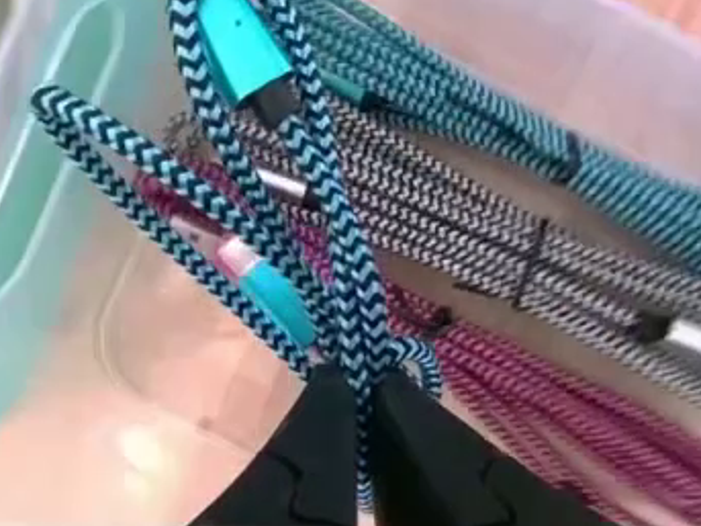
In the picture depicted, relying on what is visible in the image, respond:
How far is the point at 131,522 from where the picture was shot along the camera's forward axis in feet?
0.60

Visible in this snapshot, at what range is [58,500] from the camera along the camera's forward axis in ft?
0.59

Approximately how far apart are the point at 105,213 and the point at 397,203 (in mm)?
76

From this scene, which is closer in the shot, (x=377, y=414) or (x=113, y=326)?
(x=377, y=414)

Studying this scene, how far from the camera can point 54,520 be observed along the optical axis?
182 mm

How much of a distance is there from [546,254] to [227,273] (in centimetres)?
8.2

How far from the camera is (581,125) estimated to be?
0.17m

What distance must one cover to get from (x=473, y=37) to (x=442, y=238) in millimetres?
50

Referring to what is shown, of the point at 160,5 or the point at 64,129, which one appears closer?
the point at 64,129

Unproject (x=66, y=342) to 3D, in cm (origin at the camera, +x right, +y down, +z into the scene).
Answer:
(-7.8, 2.2, 17.4)

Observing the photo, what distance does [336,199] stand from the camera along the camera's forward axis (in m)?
0.10

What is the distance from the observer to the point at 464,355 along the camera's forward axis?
169 millimetres

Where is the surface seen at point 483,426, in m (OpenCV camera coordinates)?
(0.035, 0.043, 0.177)

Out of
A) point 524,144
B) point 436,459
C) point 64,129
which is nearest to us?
point 436,459

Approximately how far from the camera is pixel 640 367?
17.1cm

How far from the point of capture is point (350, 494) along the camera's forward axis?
0.216 ft

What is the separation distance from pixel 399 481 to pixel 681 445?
0.410ft
